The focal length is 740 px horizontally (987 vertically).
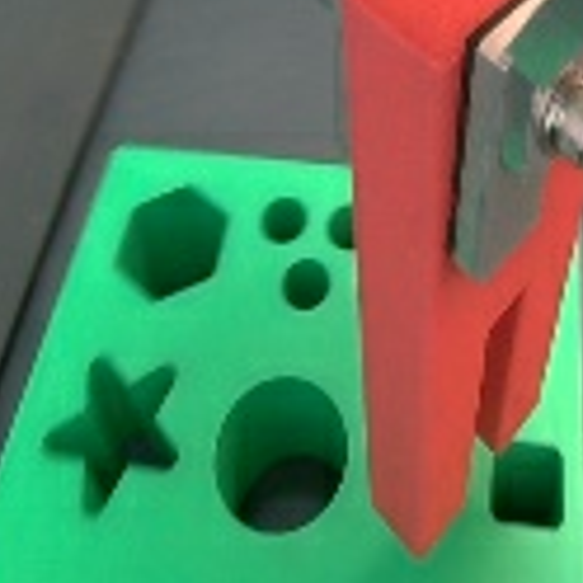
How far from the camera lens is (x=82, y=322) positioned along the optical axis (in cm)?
33.4

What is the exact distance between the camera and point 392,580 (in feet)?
0.852

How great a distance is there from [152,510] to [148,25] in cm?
29.7

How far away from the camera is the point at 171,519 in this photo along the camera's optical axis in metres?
0.283

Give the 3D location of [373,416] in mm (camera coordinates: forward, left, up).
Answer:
(194, -22, -25)

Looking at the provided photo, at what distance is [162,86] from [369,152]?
1.186 feet

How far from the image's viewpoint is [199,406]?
0.305 meters

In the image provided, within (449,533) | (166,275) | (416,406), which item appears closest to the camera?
(416,406)

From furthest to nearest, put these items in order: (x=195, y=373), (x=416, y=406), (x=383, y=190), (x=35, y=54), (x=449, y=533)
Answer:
(x=35, y=54), (x=195, y=373), (x=449, y=533), (x=416, y=406), (x=383, y=190)

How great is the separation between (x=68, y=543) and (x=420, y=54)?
0.223 metres

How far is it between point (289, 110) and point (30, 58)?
147mm

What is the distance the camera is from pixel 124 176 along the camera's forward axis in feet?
1.227

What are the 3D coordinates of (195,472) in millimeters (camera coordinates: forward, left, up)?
(291, 37, -53)

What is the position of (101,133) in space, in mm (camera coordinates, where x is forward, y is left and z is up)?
(463, 113, 71)

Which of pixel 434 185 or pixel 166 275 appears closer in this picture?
pixel 434 185

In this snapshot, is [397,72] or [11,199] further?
[11,199]

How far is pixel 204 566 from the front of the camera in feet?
0.893

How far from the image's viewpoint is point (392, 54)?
0.382 ft

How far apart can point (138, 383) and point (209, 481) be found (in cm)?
5.0

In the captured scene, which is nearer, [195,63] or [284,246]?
[284,246]

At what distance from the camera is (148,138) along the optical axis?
45.6 cm

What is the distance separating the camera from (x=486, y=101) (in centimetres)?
11.1

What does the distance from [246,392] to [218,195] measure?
87mm
